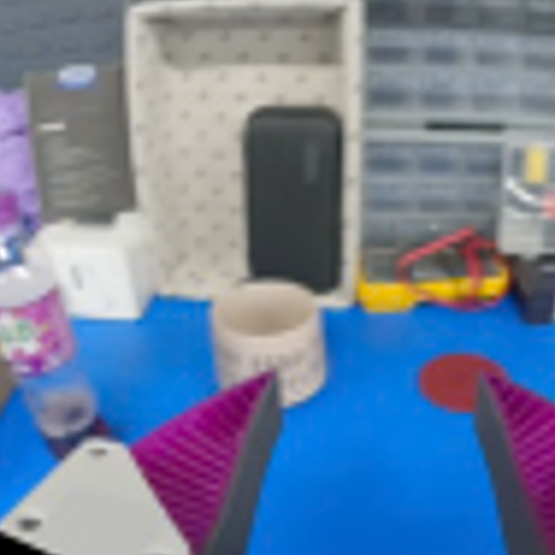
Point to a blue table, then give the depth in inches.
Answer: [363, 522], 14 inches
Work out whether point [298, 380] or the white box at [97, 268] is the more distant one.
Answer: white box at [97, 268]
